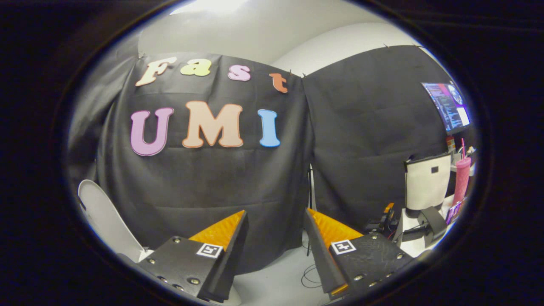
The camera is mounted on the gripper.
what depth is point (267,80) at It's 1092 mm away.
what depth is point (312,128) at It's 1219 mm away.
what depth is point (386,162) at It's 749 mm away.
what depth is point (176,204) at It's 593 mm away.
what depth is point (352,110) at It's 937 mm away.
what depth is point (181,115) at It's 661 mm away.
